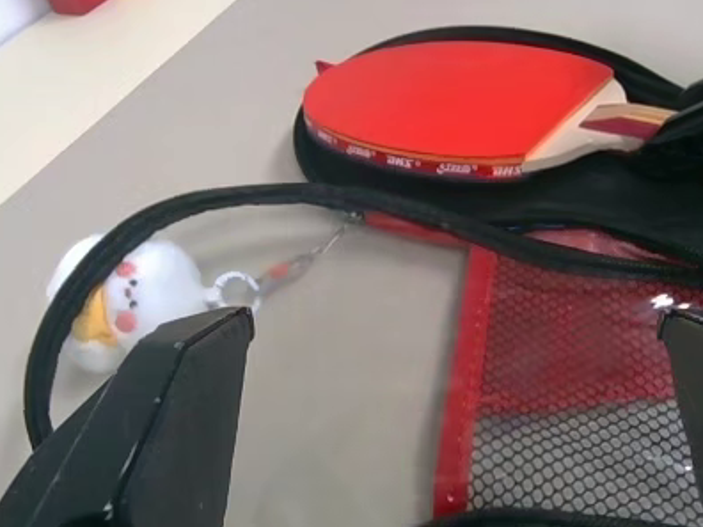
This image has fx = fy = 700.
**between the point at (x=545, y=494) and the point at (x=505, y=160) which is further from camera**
The point at (x=505, y=160).

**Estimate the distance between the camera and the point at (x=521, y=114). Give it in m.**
0.325 m.

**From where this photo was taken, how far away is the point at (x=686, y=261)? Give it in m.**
0.253 m.

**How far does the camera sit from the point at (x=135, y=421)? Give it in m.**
0.069 m.

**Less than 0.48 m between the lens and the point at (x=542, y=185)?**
Yep.

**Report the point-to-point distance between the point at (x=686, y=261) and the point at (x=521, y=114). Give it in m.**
0.110 m.

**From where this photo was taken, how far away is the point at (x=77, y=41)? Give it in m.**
0.584 m.

